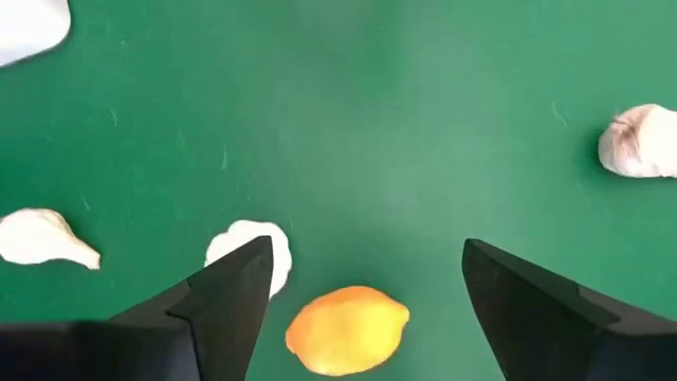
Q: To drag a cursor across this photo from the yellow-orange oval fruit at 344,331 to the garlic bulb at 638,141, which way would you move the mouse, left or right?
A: right
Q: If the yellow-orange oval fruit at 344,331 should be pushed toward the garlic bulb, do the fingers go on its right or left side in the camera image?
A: left
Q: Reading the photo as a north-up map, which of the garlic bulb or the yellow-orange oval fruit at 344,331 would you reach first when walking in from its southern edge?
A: the yellow-orange oval fruit
